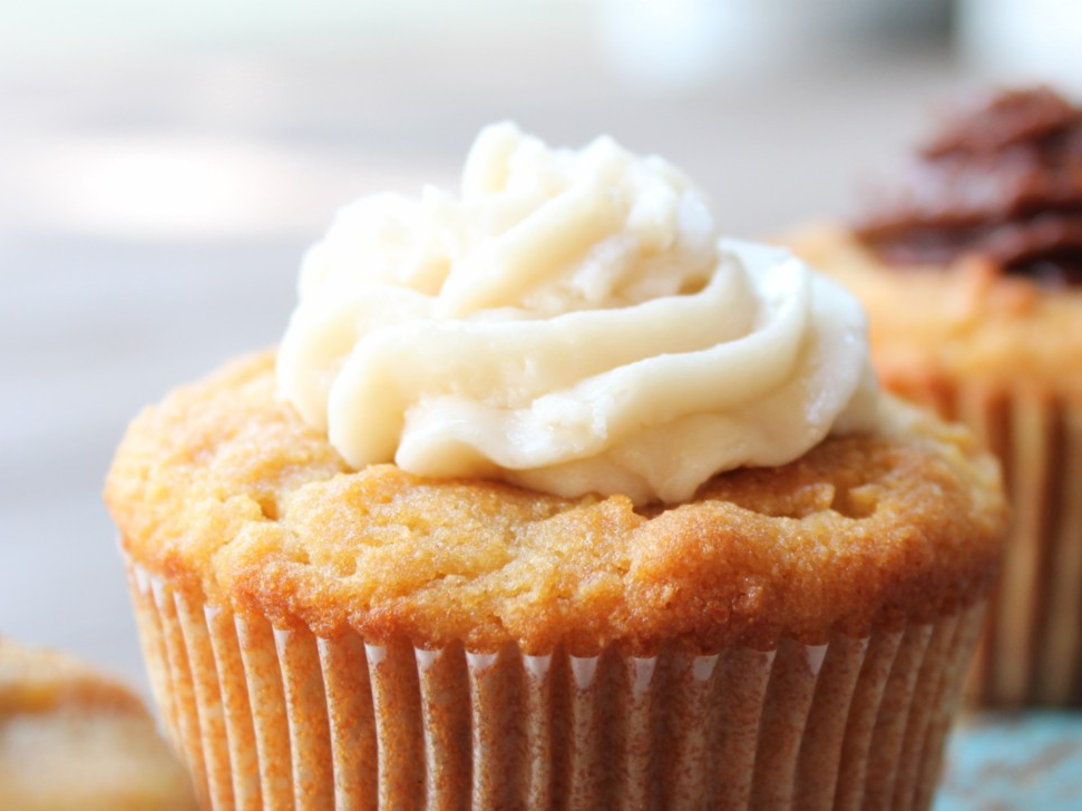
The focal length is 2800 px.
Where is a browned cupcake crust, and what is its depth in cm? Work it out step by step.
Pixel: (549, 547)
Edge pixels: (114, 511), (998, 555)
Span in pixels = √((998 − 114)² + (555 − 511)²) = 885 px
True span ≈ 6.9 cm
Depth = focal length × true span ÷ span in pixels = 2800 × 6.9 ÷ 885 = 21.8 cm
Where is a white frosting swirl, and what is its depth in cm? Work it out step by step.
Pixel: (567, 332)
Edge pixels: (300, 305), (866, 359)
Span in pixels = √((866 − 300)² + (359 − 305)²) = 569 px
True span ≈ 4.6 cm
Depth = focal length × true span ÷ span in pixels = 2800 × 4.6 ÷ 569 = 22.6 cm
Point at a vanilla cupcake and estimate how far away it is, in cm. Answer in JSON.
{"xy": [556, 609], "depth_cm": 21.3}
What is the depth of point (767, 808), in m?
0.23
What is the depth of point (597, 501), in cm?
22.3
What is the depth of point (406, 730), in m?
0.22
